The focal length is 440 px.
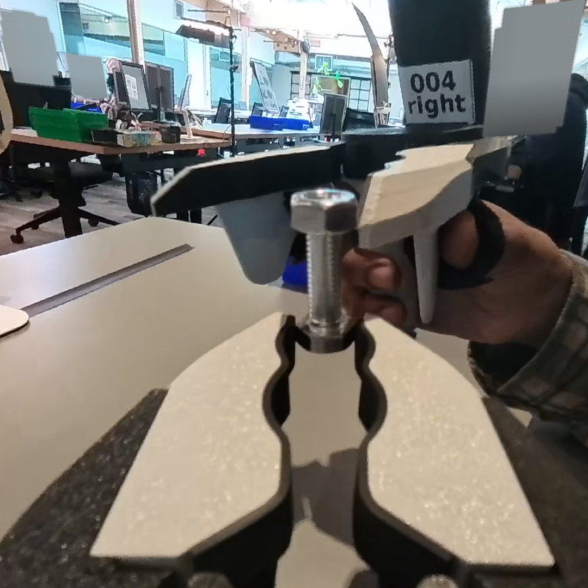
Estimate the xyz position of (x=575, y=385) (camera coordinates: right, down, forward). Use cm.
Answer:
(17.4, 5.8, 25.0)

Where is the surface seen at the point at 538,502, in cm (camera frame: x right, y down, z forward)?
(4.0, 3.5, 6.5)

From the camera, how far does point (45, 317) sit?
0.465 m

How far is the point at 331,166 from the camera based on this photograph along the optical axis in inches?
8.41

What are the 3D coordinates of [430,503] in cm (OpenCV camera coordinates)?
(2.3, 3.4, 6.5)

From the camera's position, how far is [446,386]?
0.092m

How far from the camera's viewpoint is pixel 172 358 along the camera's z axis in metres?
0.401

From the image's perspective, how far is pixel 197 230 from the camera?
2.766 ft

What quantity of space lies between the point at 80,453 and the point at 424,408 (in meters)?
0.267

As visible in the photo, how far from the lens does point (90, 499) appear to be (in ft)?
0.227

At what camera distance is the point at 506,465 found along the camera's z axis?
0.072m

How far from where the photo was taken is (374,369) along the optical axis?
0.324ft

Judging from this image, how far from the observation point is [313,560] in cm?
21.2
